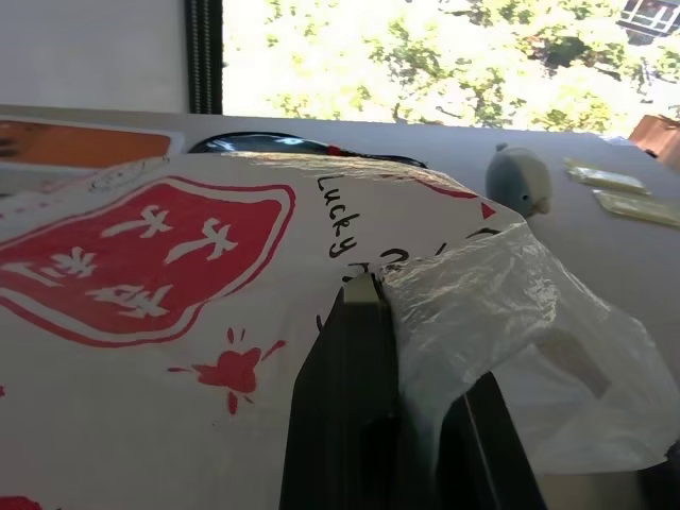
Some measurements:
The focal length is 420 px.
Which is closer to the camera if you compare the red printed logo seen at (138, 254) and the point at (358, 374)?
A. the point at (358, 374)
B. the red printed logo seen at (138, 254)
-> A
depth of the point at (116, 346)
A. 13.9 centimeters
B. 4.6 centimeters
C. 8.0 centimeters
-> A
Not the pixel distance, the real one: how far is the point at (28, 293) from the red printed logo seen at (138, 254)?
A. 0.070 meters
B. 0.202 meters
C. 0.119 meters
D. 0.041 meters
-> D
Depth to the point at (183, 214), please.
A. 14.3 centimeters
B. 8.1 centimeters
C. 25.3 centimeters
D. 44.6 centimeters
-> A
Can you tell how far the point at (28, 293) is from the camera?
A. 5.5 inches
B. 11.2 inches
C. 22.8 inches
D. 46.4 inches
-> A
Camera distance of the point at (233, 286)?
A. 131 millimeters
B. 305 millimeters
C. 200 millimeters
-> A
